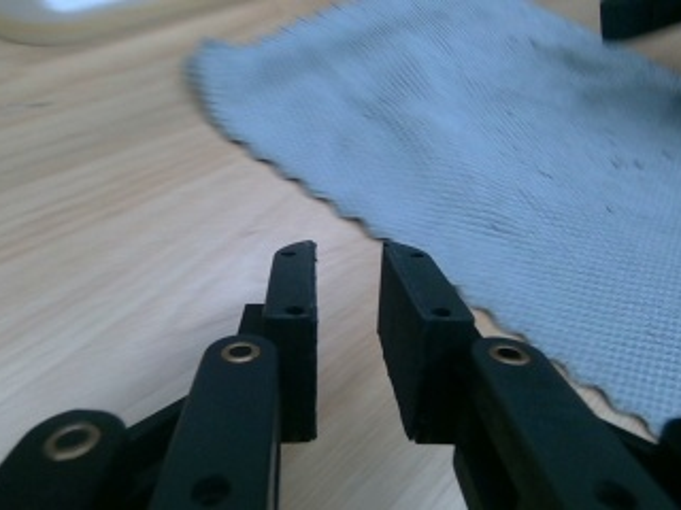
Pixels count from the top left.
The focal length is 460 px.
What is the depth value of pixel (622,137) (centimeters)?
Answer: about 23.8 cm
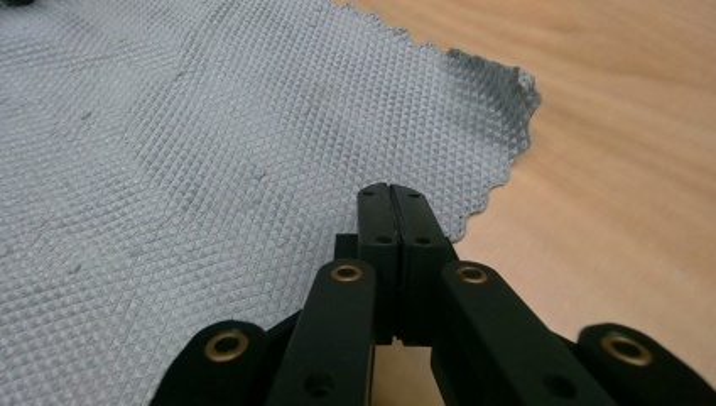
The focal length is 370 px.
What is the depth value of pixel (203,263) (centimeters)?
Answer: about 10.2 cm
